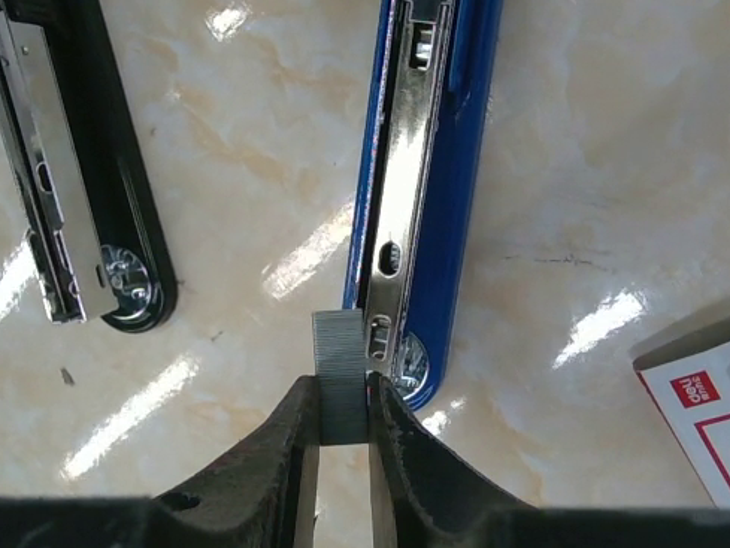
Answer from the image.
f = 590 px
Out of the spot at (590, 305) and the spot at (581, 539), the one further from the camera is the spot at (590, 305).
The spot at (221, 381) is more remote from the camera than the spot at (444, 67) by 75 millimetres.
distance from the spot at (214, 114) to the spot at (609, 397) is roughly 159 millimetres
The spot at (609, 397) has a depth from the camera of 185 millimetres.
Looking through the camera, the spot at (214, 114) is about 197 millimetres away.
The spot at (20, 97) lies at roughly 181 millimetres from the camera.
